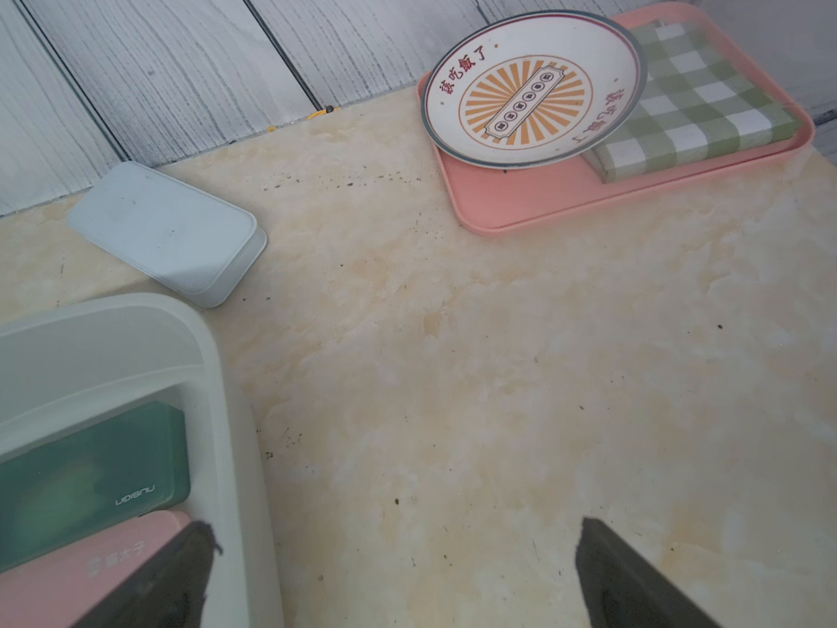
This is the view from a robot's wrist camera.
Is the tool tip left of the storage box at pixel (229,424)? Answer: no
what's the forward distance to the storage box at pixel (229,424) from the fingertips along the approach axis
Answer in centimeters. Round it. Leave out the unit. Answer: 8
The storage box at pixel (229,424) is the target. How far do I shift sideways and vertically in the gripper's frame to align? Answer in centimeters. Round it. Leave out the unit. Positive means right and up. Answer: [-9, -5]
